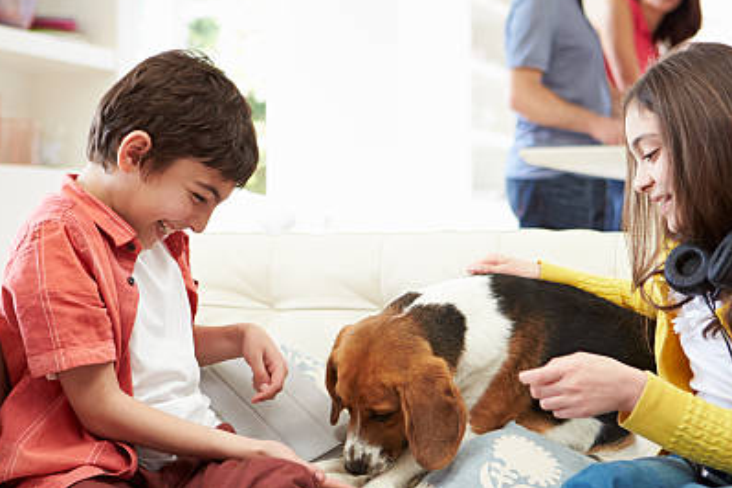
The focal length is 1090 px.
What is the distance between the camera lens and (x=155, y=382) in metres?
1.54

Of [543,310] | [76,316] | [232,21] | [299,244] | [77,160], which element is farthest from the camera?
[232,21]

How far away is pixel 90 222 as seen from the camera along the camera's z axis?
4.80ft

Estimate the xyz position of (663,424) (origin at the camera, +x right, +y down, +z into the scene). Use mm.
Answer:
(332, 202, 1210)

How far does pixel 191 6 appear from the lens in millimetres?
5936

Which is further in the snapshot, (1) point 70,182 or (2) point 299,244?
(2) point 299,244

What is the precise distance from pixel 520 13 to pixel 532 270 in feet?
5.14

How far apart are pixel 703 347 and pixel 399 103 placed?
5.13 metres

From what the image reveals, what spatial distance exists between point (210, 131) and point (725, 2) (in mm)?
6748

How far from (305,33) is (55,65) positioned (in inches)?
97.4

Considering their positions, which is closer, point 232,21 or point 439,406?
point 439,406

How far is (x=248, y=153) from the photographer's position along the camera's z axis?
1548mm

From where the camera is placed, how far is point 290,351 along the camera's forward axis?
1.80m

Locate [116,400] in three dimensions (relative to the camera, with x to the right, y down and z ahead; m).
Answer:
(-0.31, 0.19, 1.39)

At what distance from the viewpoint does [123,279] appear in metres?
1.49

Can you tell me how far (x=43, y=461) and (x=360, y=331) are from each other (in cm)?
49

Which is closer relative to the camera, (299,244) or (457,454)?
(457,454)

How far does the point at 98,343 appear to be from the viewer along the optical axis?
4.52ft

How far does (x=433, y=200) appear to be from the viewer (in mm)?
6307

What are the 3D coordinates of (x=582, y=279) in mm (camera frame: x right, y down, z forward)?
(341, 57, 1703)

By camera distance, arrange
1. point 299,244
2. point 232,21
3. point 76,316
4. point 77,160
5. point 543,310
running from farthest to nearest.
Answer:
point 232,21
point 77,160
point 299,244
point 543,310
point 76,316

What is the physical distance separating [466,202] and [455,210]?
103 millimetres

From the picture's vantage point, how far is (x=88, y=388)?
4.55 feet
